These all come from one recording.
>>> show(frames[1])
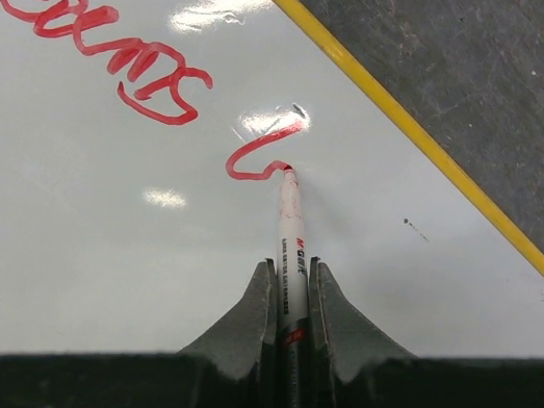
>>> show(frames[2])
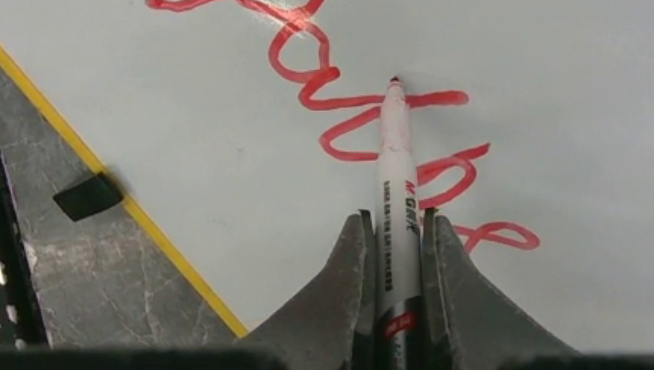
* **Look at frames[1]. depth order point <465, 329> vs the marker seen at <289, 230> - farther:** point <465, 329>
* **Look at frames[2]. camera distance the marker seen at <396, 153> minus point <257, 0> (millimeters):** -31
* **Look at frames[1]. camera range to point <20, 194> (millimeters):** 218
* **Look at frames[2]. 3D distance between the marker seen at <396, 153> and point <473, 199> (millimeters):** 46
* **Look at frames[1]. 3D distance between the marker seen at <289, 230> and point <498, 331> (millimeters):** 118
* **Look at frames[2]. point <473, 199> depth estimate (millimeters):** 195
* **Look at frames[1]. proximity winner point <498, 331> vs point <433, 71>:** point <498, 331>
